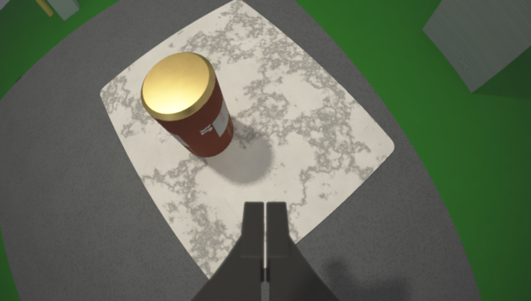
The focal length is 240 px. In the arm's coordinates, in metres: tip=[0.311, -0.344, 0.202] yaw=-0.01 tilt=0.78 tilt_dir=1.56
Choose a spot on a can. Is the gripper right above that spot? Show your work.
Can: at (188, 103)
Where the gripper would land, going straight down: (266, 216)
Offset right in the picture ≈ -0.058 m
Offset up in the picture ≈ 0.080 m
Picture right, in the arm's axes = (cos(yaw), sin(yaw)) = (cos(-0.01), sin(-0.01)) = (1.000, -0.010)
Picture up, in the arm's axes = (-sin(yaw), cos(yaw)) = (0.010, 1.000)
Move = offset right × picture right + offset up × picture up = -0.058 × (1.000, -0.010) + 0.080 × (0.010, 1.000) = (-0.057, 0.081) m
Goal = tip + move = (0.311, -0.344) + (-0.057, 0.081) = (0.254, -0.263) m
Length of the move = √((-0.057)² + 0.081²) = 0.099 m
Lined up (within 0.02 m)? 0.099 ≥ 0.02, so no
